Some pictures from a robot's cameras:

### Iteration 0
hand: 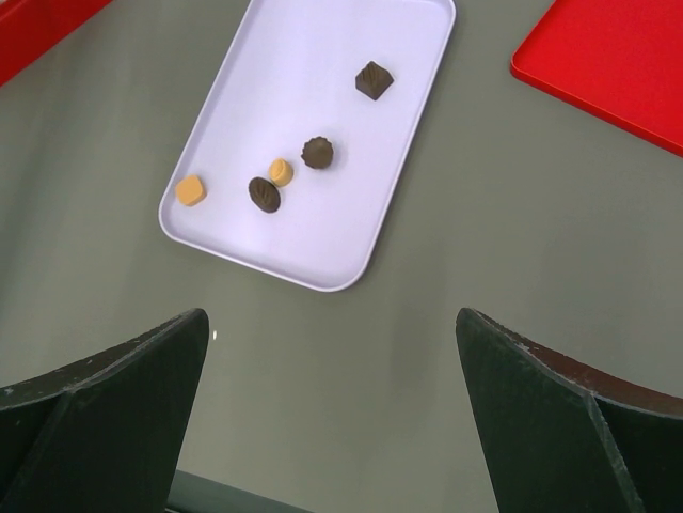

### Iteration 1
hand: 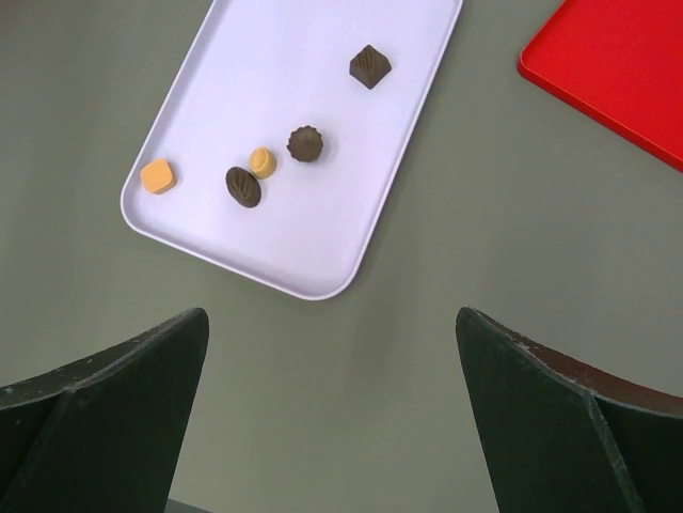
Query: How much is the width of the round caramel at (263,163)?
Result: About 2.2 centimeters.
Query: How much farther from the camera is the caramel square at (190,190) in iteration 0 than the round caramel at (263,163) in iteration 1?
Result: 6.6 centimeters.
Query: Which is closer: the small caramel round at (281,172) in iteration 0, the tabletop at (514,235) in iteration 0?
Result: The tabletop.
